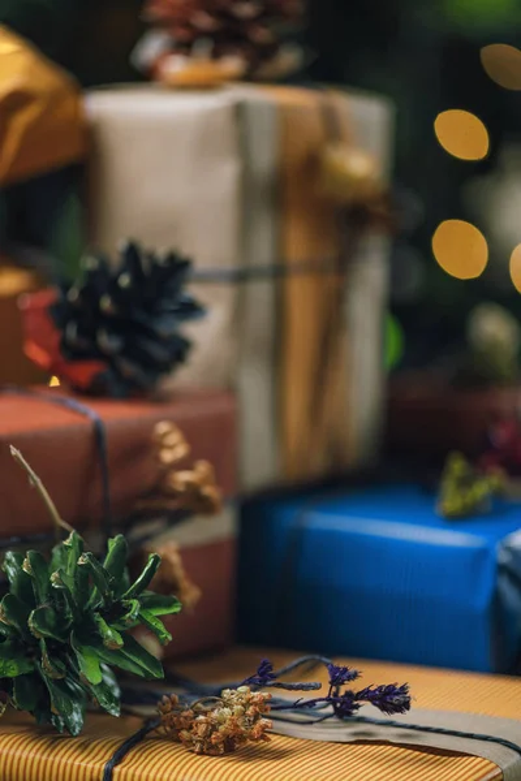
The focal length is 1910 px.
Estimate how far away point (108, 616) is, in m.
0.613
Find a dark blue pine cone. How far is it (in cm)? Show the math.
Location: (128, 319)
Endpoints: (94, 393), (156, 254)
Apparent span = sqrt((156 - 94)**2 + (393 - 254)**2) = 152 px
Physical span ~ 5.8 cm
Depth = focal length * physical span / apparent span = 1910 * 5.8 / 152 = 72.9 cm
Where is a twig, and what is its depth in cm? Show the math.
Location: (42, 492)
Endpoints: (12, 445), (69, 533)
Apparent span = sqrt((69 - 12)**2 + (533 - 445)**2) = 105 px
Physical span ~ 3.5 cm
Depth = focal length * physical span / apparent span = 1910 * 3.5 / 105 = 63.7 cm
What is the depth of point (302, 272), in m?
0.782
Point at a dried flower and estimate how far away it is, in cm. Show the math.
Location: (218, 721)
Endpoints: (160, 725), (267, 719)
Apparent span = sqrt((267 - 160)**2 + (725 - 719)**2) = 107 px
Physical span ~ 3.4 cm
Depth = focal length * physical span / apparent span = 1910 * 3.4 / 107 = 60.7 cm
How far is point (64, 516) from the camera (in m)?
0.670
